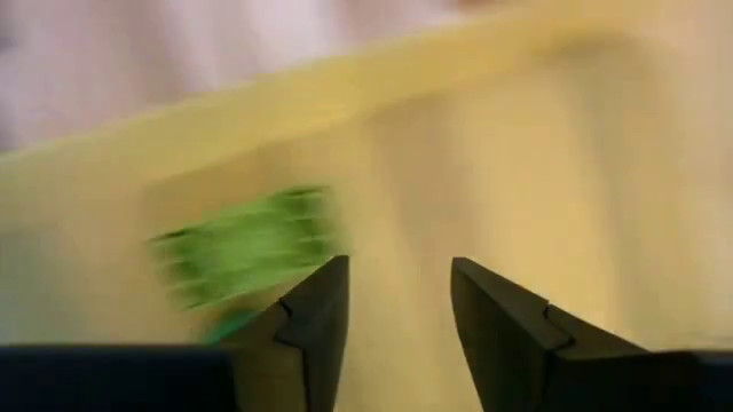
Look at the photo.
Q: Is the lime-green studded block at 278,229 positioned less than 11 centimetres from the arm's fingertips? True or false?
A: True.
